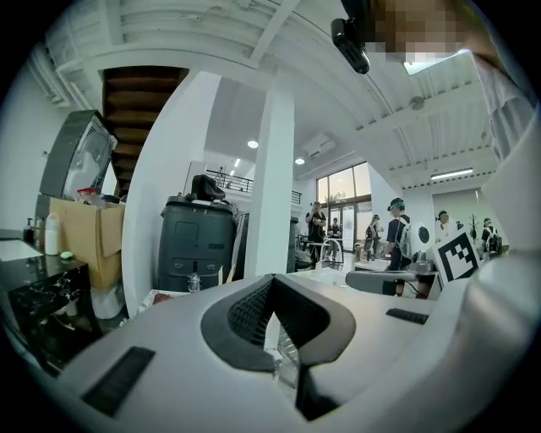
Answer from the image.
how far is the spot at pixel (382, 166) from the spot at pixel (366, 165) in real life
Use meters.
3.53
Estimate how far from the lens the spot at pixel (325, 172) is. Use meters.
7.03
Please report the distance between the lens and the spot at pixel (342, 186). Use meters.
6.22
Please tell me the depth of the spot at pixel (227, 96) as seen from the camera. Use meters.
3.35
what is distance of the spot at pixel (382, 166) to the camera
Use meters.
2.44
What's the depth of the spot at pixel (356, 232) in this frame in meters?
5.39
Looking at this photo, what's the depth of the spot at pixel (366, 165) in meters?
5.18
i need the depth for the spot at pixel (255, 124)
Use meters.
4.65
